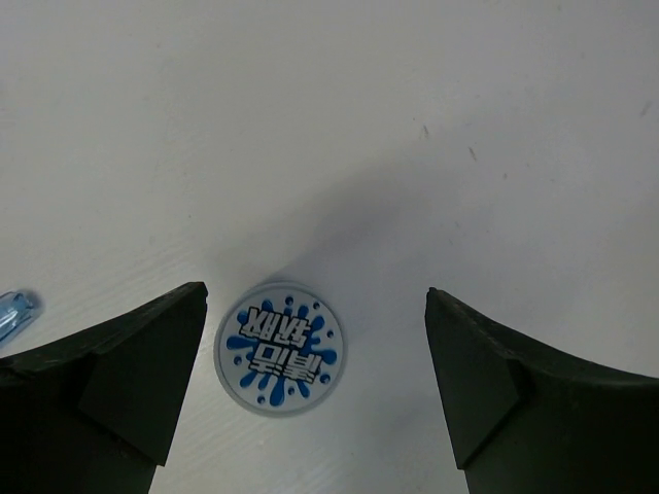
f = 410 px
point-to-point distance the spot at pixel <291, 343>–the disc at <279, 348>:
0.6 centimeters
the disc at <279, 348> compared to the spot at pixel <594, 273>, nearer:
the disc at <279, 348>
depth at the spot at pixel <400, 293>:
27.1 centimeters
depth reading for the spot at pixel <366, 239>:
27.1 centimeters
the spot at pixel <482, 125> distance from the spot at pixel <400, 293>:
13.5 centimeters
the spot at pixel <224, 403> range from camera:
25.2 centimeters
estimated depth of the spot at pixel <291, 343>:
19.2 centimeters
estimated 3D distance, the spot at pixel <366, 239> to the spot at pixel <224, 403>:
13.8 centimeters
